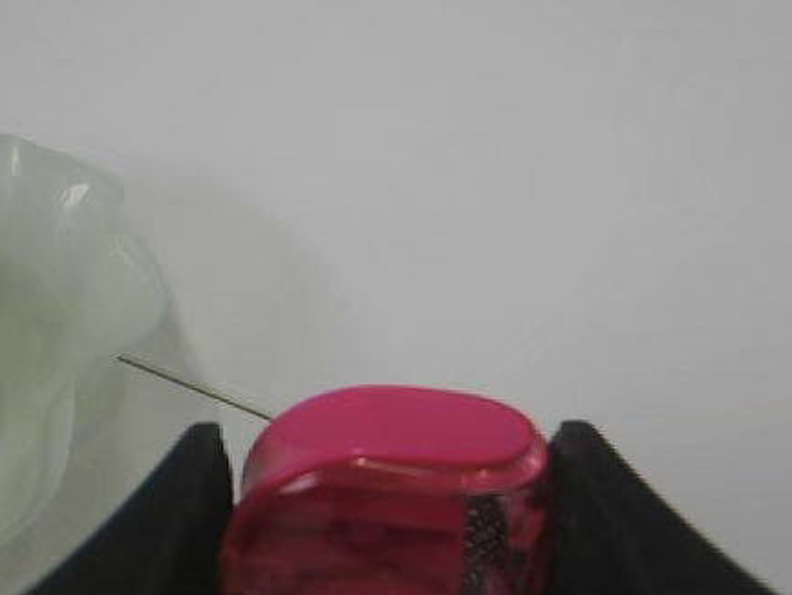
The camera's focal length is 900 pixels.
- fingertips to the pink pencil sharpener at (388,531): 21 mm
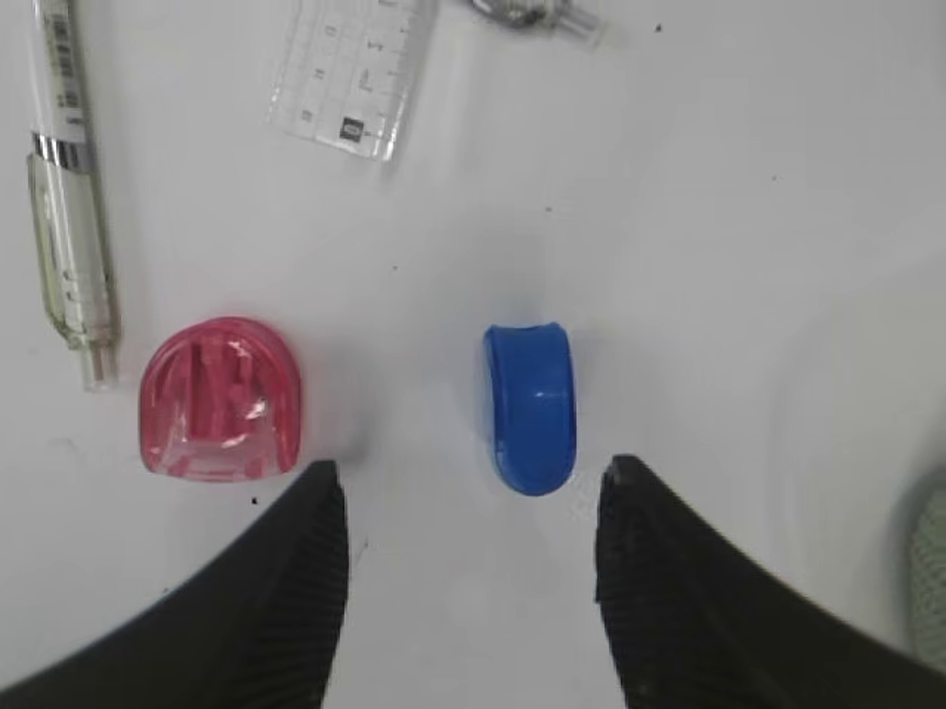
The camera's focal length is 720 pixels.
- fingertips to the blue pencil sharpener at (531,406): 45 mm
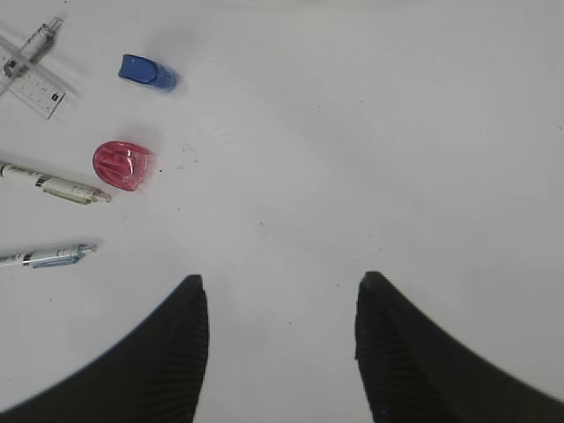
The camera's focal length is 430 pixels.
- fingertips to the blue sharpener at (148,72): 254 mm
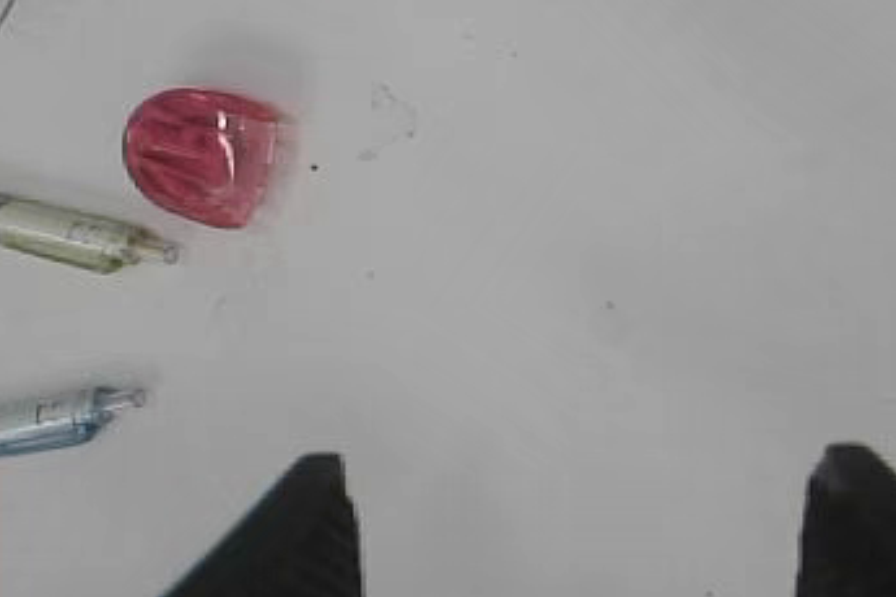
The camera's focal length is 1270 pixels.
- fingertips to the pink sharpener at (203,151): 269 mm
